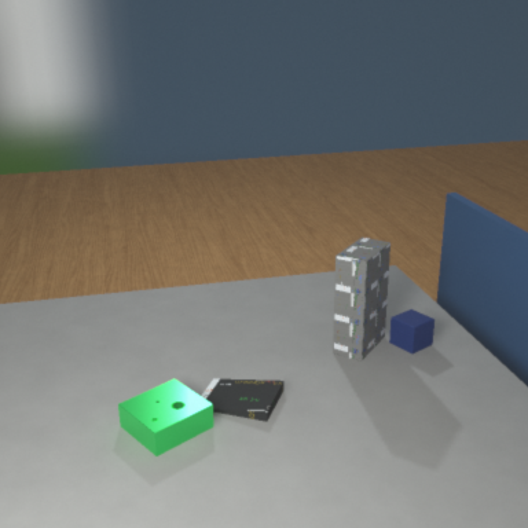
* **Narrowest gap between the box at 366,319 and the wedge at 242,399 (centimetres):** 13
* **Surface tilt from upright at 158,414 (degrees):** 89
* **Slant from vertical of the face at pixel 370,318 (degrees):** 0
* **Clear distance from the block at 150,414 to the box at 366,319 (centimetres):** 26
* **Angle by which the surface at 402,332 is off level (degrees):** 89
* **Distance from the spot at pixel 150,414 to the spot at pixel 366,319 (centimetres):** 36
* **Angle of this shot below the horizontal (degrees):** 22
